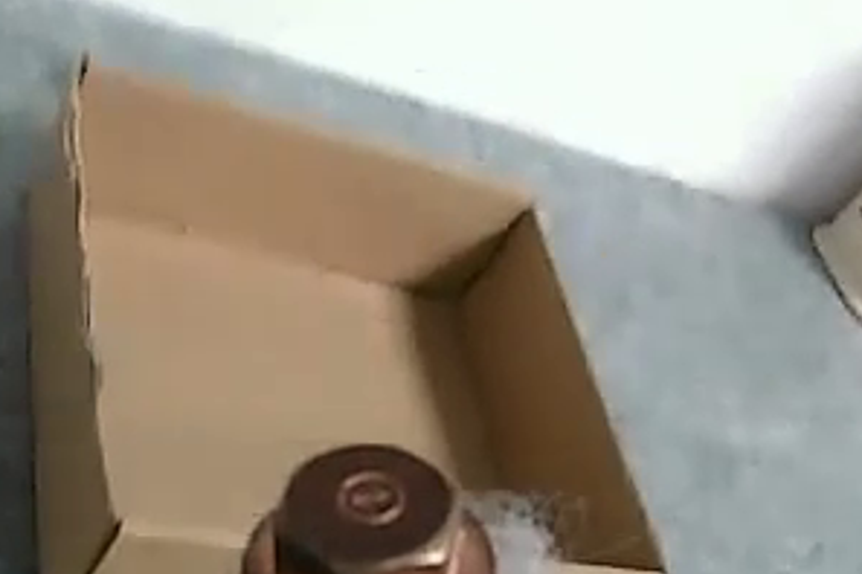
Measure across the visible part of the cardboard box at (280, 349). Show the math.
Real span: about 16.1 cm
Endpoints: (32, 355), (578, 342)
Span in the image = sqrt((578 - 32)^2 + (355 - 342)^2) = 546 px
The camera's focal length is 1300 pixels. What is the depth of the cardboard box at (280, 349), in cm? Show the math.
Depth = focal length * real span / span in the image = 1300 * 16.1 / 546 = 38.3 cm
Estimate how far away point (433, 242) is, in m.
0.425
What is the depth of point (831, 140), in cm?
61.6
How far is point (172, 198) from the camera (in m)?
0.389
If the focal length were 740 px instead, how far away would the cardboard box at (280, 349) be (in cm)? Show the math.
Depth = focal length * real span / span in the image = 740 * 16.1 / 546 = 21.8 cm
